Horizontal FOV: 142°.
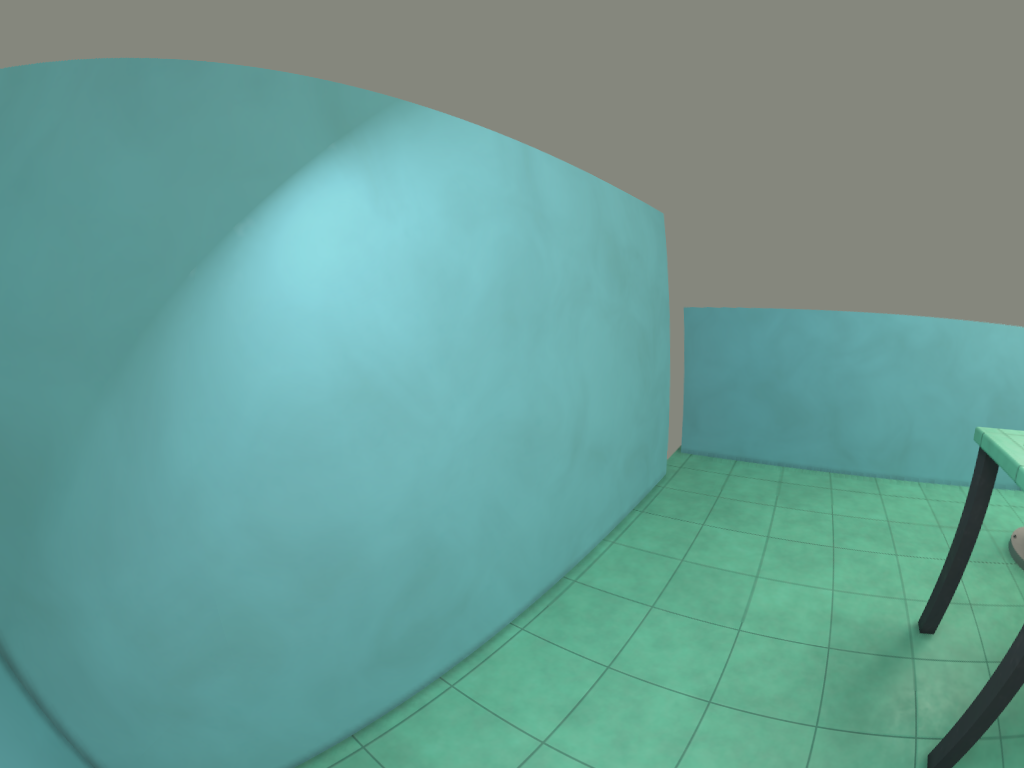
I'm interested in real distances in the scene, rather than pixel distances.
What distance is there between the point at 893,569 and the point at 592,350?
5.815 feet

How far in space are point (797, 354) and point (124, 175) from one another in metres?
3.178

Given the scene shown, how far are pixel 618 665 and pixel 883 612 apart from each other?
1.106 m

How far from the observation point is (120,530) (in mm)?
461

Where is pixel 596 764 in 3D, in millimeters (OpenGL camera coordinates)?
(222, -999, -738)

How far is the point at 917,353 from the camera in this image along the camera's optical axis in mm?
1708

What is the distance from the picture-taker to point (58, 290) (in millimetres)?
361

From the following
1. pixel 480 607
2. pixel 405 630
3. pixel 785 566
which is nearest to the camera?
pixel 405 630

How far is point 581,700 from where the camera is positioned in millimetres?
976

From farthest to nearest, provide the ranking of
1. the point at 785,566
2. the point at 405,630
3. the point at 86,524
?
the point at 785,566 > the point at 405,630 > the point at 86,524

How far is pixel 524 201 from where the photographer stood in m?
1.256

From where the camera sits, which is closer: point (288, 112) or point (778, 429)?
point (288, 112)

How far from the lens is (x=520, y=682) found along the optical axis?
107.1 cm

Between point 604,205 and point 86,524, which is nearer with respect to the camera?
point 86,524

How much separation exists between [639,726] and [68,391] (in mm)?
1520

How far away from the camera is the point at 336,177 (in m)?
0.761

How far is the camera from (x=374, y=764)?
734 millimetres

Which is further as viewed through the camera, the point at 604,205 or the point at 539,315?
the point at 604,205

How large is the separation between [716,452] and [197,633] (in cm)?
309.1

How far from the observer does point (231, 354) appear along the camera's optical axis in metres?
0.639

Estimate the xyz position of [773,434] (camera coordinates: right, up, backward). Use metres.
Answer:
(1.829, -0.353, -2.469)

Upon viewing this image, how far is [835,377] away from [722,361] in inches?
32.77

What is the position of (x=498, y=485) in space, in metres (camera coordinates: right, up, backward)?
(-0.042, -0.317, -1.259)
